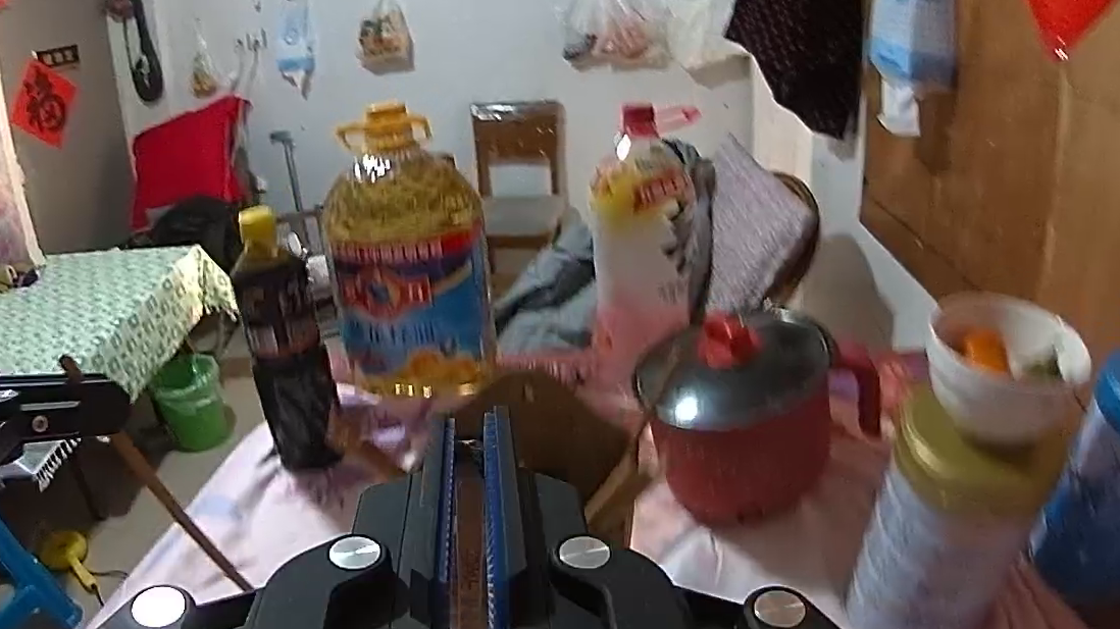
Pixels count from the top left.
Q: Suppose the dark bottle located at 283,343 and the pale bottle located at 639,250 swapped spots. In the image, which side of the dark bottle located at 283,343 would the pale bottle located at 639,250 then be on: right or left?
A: left
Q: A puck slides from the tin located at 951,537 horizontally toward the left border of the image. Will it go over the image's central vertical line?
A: yes
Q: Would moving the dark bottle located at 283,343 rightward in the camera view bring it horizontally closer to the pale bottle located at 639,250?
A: yes
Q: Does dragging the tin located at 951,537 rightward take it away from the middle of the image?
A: yes
